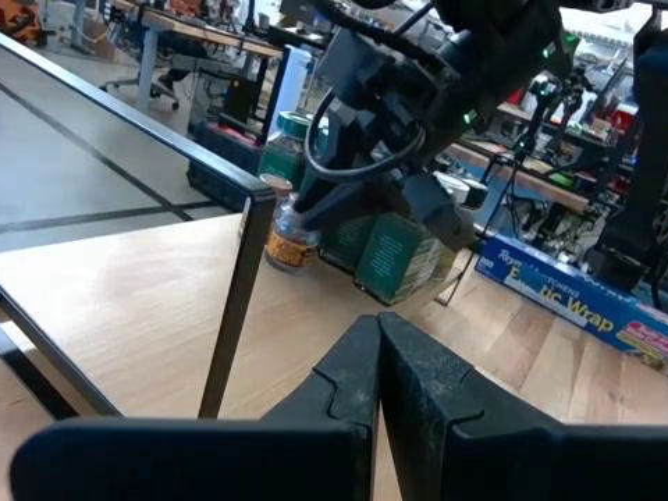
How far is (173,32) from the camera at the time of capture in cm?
315.7

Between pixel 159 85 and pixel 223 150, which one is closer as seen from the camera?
pixel 223 150

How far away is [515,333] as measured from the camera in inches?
20.86

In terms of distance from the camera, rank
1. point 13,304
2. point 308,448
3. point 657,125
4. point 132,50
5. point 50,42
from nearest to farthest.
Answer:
1. point 308,448
2. point 13,304
3. point 657,125
4. point 132,50
5. point 50,42

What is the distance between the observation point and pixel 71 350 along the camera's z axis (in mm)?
239

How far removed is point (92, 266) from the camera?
0.998 ft

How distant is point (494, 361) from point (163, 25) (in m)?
3.237

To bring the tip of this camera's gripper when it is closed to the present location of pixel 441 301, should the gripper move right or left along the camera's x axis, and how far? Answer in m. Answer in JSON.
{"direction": "right", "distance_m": 0.120}

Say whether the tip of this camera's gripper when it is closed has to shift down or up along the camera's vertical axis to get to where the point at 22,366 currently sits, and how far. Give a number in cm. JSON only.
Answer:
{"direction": "down", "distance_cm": 5.1}

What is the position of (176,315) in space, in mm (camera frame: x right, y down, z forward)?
(-103, 42, 292)

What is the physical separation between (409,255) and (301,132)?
0.155 metres

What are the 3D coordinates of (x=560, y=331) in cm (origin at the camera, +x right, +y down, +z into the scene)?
(29.0, 10.4, 57.5)

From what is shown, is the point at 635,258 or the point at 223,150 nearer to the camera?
the point at 635,258

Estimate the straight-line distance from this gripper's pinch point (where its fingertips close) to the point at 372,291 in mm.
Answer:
284

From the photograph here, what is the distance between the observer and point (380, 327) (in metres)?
0.092

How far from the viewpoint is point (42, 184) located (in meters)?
2.064

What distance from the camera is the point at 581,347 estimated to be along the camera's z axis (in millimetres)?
552

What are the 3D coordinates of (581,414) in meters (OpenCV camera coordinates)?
(0.235, 0.156, 0.425)

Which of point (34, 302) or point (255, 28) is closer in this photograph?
point (34, 302)

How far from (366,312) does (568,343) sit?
12.65 inches

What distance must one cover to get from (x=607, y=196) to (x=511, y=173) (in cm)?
44.7

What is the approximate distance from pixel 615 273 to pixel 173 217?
6.467ft

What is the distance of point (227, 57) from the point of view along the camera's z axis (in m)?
3.531

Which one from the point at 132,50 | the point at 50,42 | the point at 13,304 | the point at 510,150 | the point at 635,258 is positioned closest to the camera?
the point at 13,304

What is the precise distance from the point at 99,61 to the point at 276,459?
211.62 inches

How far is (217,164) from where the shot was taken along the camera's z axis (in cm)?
14.0

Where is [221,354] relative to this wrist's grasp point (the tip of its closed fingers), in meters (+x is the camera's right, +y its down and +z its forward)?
(-0.047, 0.015, 0.041)
